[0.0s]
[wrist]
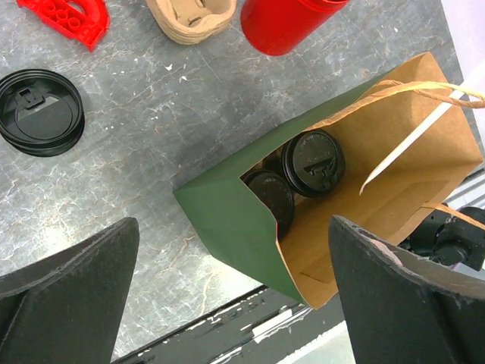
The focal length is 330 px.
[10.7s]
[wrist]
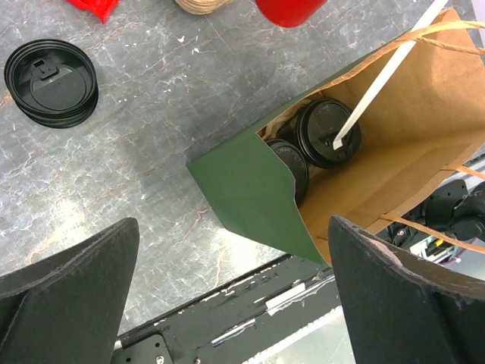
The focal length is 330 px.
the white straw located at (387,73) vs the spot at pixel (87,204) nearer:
the white straw located at (387,73)
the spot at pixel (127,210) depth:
43.4 cm
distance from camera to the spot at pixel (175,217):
45.6 cm
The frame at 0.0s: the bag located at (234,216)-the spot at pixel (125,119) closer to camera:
the bag located at (234,216)
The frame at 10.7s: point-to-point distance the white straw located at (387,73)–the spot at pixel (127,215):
34.6 cm
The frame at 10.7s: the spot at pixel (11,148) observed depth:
39.0 cm
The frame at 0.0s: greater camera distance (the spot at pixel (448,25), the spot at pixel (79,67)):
the spot at pixel (448,25)
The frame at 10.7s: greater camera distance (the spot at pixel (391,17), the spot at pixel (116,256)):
the spot at pixel (391,17)
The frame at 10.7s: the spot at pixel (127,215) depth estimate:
43.4 cm
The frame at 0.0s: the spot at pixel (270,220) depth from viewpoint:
21.8 cm
